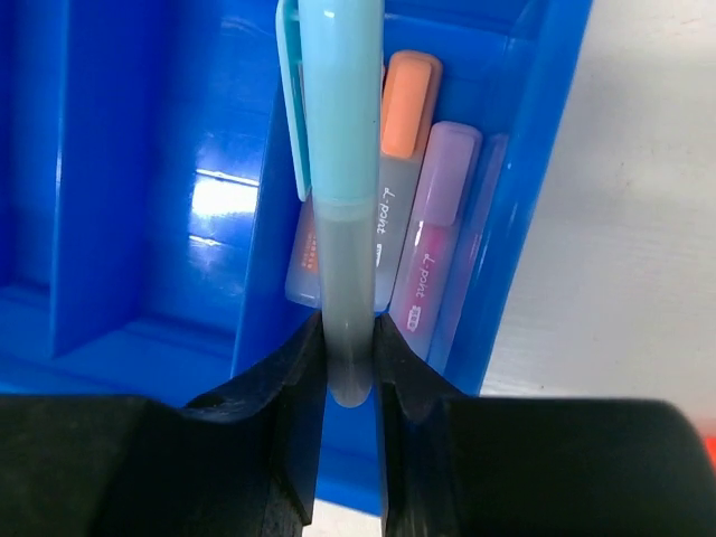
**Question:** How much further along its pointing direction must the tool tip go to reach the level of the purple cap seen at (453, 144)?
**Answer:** 8.0cm

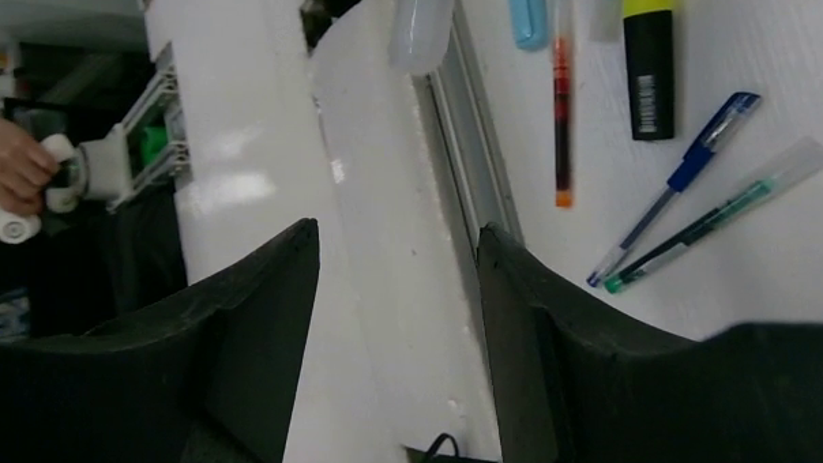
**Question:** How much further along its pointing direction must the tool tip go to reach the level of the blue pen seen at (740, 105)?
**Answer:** 12.2cm

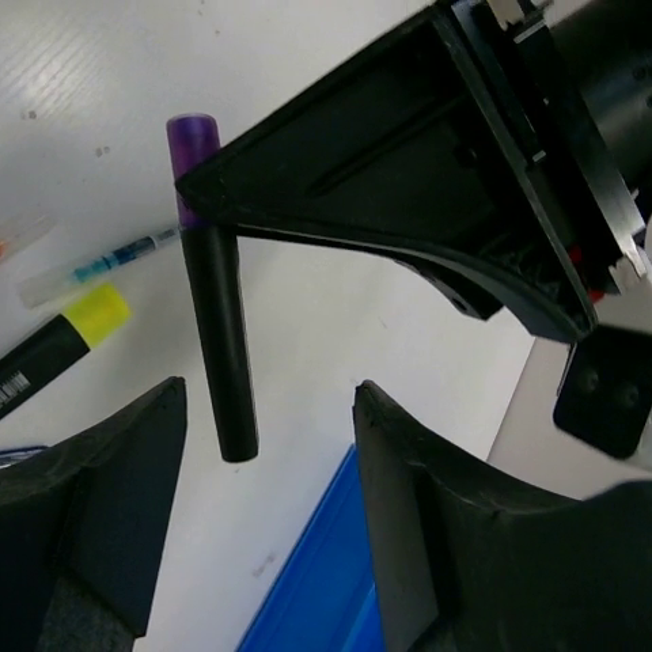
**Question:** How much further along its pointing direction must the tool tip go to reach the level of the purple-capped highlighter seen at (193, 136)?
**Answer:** 5.4cm

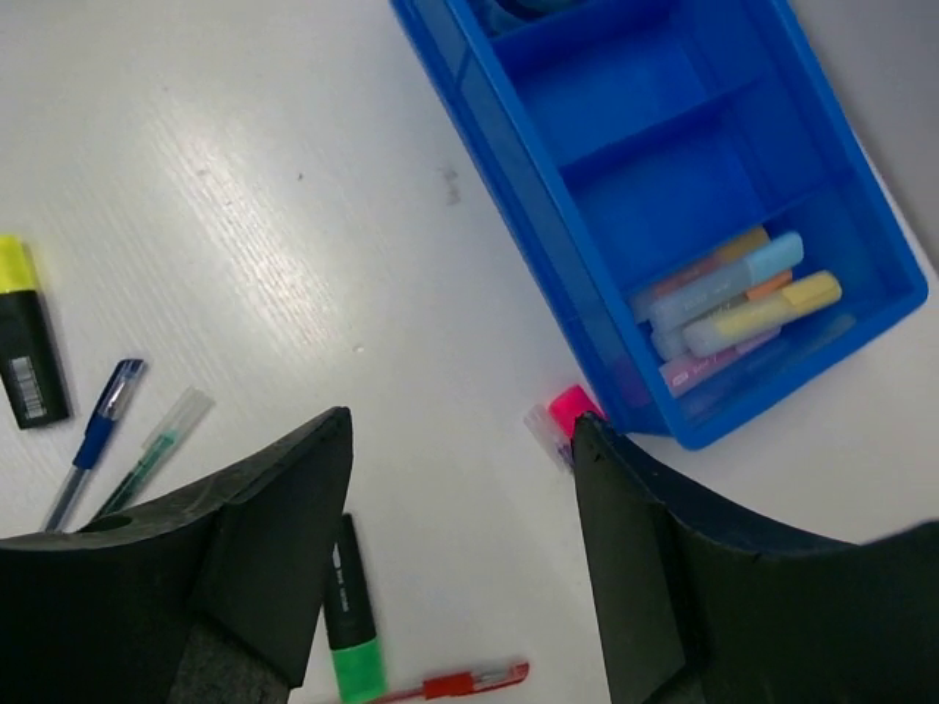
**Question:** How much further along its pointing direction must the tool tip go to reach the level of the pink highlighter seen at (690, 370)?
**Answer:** 15.1cm

